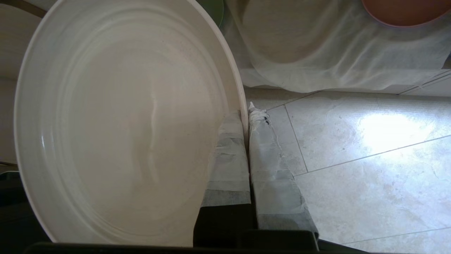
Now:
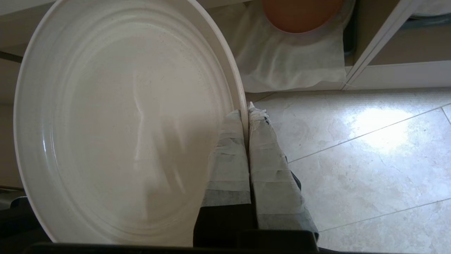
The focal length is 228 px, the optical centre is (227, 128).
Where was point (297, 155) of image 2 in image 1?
[339, 159]
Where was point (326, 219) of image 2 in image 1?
[366, 229]
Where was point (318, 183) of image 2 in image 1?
[360, 190]
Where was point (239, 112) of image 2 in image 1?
moved
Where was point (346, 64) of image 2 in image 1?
[444, 66]
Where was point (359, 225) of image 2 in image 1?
[402, 238]
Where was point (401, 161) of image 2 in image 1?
out of view
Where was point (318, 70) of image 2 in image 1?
[405, 71]
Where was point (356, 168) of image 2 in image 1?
[404, 178]
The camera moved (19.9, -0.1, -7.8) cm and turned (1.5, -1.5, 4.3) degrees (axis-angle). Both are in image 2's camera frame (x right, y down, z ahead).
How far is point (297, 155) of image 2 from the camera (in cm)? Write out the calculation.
In image 1: (339, 159)
Lens distortion: small
Without the rotation = (339, 159) rotated by (-1.5, 1.5, -4.3) degrees = (349, 157)
Parallax in x = 349 - 297 = 52 px
Pixels from centre = 349 - 227 = 122 px
Depth = (focal length * move right - pixels from centre * move ahead) / parallax = (228 * 19.9 - 122 * (-7.8)) / 52 = (4537.2 - (-951.6)) / 52 = 5488.8 / 52 = 105.6 cm
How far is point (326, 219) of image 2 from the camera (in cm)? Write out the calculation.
In image 1: (366, 229)
Lens distortion: small
Without the rotation = (366, 229) rotated by (-1.5, 1.5, -4.3) degrees = (384, 227)
Parallax in x = 384 - 326 = 58 px
Pixels from centre = 384 - 227 = 157 px
Depth = (focal length * move right - pixels from centre * move ahead) / parallax = (228 * 19.9 - 157 * (-7.8)) / 58 = (4537.2 - (-1224.6)) / 58 = 5761.8 / 58 = 99.3 cm
